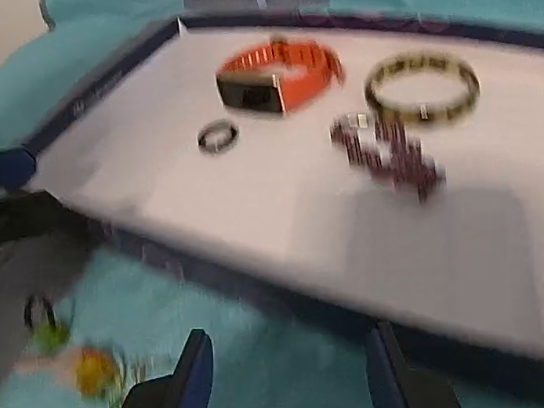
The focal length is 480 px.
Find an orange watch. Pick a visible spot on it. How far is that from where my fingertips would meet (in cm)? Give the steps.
Where the fingertips would meet: at (291, 355), depth ≈ 12.9 cm
Orange watch: at (252, 89), depth ≈ 25.6 cm
Forward = object depth - fingertip depth = 25.6 - 12.9 = 12.7 cm
Right of the fingertips ≈ -2.0 cm
Down from the fingertips ≈ -11.0 cm
Distance = √(forward² + right² + down²) = √(12.7² + (-2.0)² + (-11.0)²) = 16.9 cm
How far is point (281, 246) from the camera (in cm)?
20.0
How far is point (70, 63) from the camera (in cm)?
42.5
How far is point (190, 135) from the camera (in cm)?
27.2
